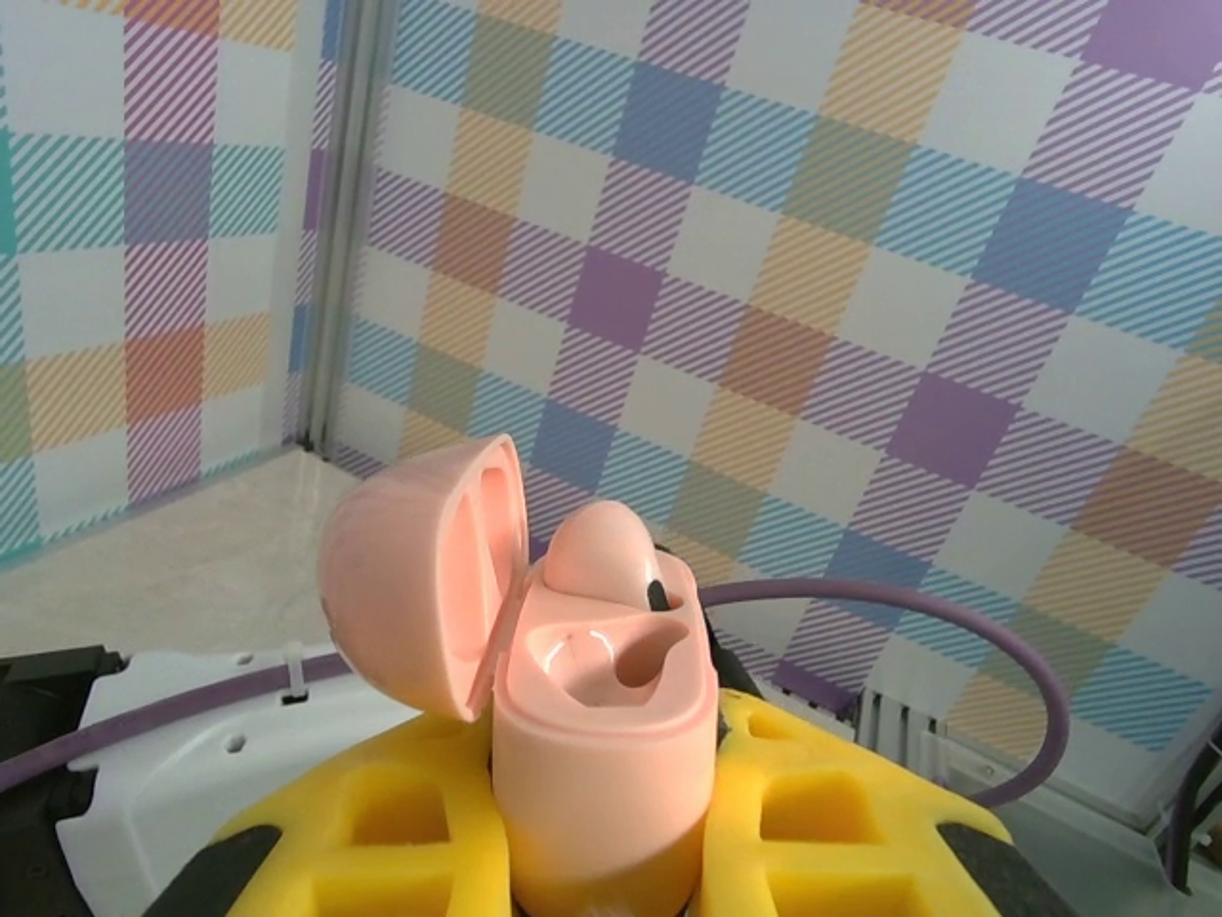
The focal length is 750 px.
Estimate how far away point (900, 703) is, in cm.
80.0
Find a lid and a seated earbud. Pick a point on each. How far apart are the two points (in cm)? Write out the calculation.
Lid: at (422, 554), depth ≈ 6.9 cm
Seated earbud: at (600, 553), depth ≈ 8.5 cm
Gap across the image ≈ 1.6 cm
Depth gap = 8.5 - 6.9 = 1.6 cm
Total distance = √(gap across the image² + depth gap²) = √(1.6² + 1.6²) = 2.3 cm
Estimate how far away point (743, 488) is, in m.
0.794
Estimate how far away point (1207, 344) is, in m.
0.602
